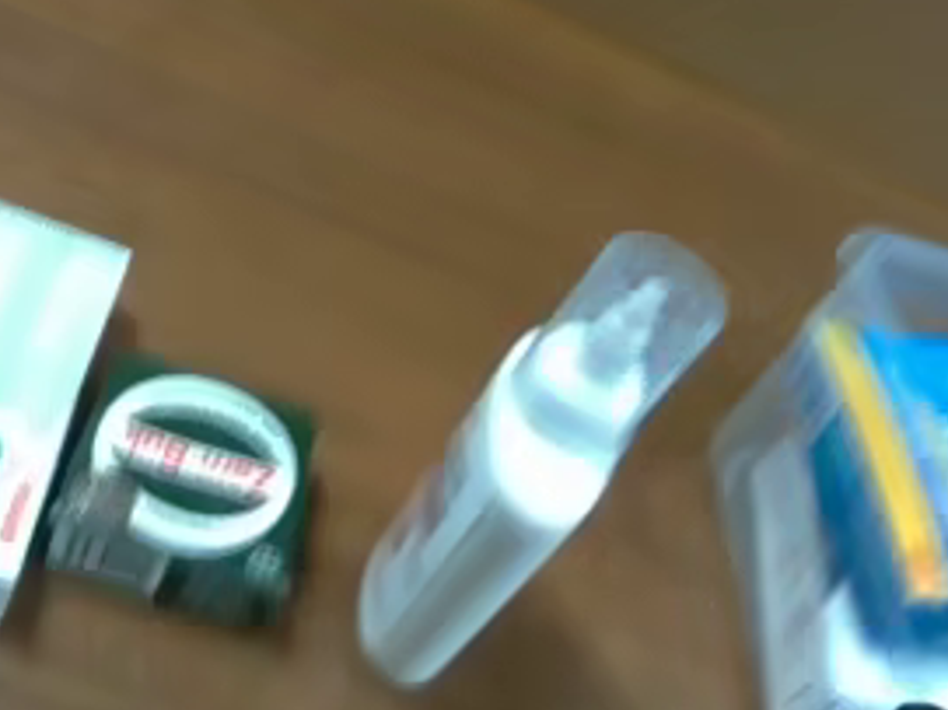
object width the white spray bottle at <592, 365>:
35mm
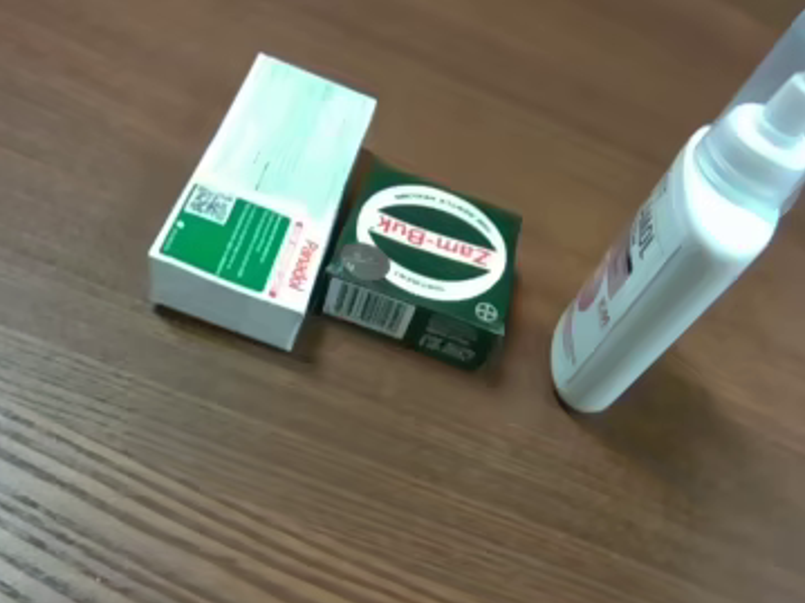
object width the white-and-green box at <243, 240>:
49mm
